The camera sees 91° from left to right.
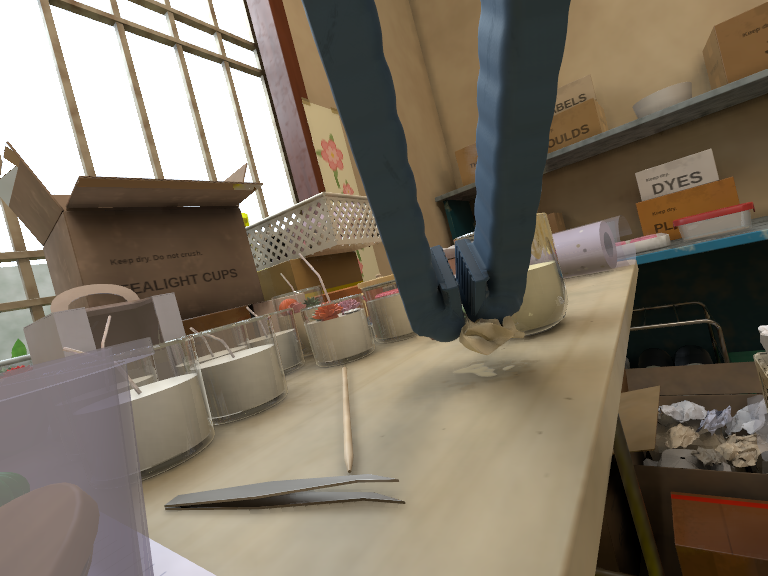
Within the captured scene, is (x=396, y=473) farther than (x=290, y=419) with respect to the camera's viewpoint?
No

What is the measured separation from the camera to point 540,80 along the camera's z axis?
0.137 m

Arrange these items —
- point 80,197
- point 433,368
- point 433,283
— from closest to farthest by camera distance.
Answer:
point 433,283 → point 433,368 → point 80,197

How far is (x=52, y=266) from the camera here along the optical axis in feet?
1.711

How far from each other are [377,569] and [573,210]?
171.1 cm

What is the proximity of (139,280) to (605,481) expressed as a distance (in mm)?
525

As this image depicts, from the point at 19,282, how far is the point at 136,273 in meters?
5.234

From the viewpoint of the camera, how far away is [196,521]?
0.141m

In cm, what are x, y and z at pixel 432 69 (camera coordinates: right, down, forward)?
(23.3, -104.8, 180.3)

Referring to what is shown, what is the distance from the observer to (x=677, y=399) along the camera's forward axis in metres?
1.036

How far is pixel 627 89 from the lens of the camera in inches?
54.97

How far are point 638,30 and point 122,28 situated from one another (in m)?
1.617

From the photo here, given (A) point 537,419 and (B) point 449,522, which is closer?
(B) point 449,522

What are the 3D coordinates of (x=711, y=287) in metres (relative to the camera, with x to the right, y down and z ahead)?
(1.165, -0.002, 1.337)

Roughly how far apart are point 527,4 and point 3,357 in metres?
5.625

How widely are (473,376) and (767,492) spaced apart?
84.2cm

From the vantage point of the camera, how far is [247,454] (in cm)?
19.5

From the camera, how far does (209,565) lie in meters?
0.113

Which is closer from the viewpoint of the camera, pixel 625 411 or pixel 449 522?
pixel 449 522

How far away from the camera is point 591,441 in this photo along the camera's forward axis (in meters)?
0.126

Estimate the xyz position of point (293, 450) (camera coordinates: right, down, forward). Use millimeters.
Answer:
(-44, 80, 185)

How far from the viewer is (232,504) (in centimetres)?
14.4

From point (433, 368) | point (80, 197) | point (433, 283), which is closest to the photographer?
point (433, 283)
